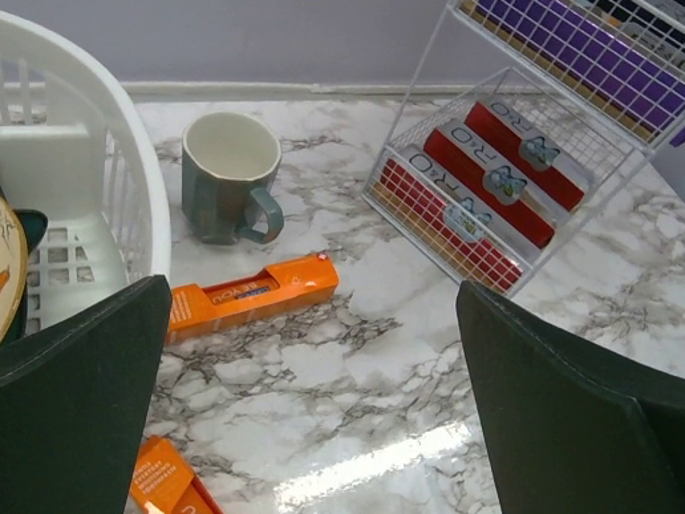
Seen in this image, does the orange box near (286, 287) lie right or left of the gripper?
Answer:
left
Measured from the camera's view, what's the offset of the mug near (230, 152) from the orange box near (286, 287) in left/right, up/down and forward/back? Use m. Round it.
Answer:
0.05 m left; 0.12 m up; 0.00 m forward
